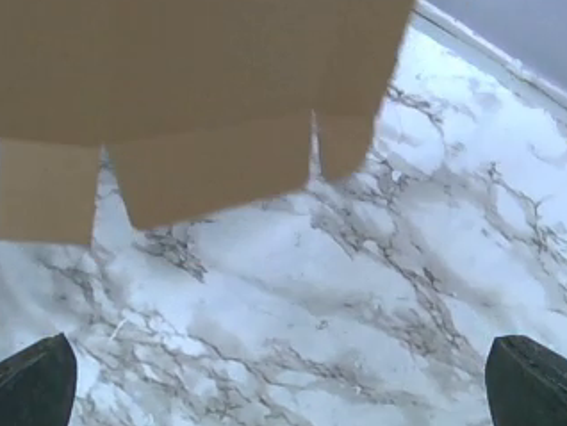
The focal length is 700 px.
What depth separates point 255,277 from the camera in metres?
0.561

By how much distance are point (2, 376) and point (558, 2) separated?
0.592 m

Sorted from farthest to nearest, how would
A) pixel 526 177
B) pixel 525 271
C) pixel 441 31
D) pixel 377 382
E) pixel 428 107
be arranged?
pixel 441 31
pixel 428 107
pixel 526 177
pixel 525 271
pixel 377 382

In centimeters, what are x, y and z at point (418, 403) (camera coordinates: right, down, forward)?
(9.6, 13.6, 49.0)

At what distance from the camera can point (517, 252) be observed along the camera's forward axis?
54.9 centimetres

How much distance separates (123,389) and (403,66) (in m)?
0.387

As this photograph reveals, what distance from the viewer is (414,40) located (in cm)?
69.1

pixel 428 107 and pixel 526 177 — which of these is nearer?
pixel 526 177

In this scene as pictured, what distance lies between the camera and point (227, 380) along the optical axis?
515 millimetres

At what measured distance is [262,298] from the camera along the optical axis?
550 mm

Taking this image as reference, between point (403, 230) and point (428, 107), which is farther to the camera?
point (428, 107)

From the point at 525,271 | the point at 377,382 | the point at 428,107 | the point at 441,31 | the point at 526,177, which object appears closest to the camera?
the point at 377,382

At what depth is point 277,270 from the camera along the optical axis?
56.3 centimetres

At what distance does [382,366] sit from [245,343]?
0.105 metres

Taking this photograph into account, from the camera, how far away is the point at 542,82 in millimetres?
643

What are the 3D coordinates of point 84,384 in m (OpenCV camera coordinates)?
(-0.149, 0.129, 0.525)

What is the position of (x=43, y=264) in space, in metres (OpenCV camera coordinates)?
(-0.199, 0.043, 0.589)

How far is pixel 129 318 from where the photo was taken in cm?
55.2

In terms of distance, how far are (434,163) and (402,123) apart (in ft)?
0.169

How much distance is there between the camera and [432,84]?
0.655 m

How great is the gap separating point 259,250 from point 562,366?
0.462 metres

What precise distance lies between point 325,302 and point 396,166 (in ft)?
0.467
